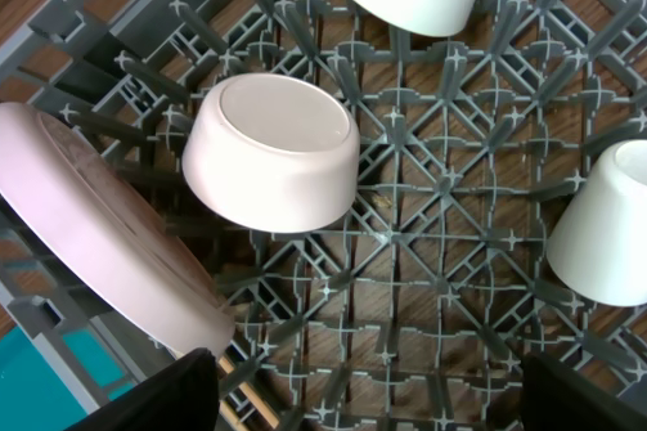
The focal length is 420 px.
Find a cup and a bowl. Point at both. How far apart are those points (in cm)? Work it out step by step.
Cup: pixel (629, 221), depth ~ 22.8 cm
Bowl: pixel (275, 149), depth ~ 23.1 cm
Offset in the image plane ~ 19.9 cm
Depth offset = 23.1 - 22.8 = 0.3 cm
Total distance = sqrt(offset in the image plane**2 + depth offset**2) = sqrt(19.9**2 + 0.3**2) = 19.9 cm
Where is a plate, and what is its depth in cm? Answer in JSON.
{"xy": [77, 221], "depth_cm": 16.5}
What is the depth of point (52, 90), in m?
0.315
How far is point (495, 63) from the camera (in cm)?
33.1
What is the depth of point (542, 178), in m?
0.329
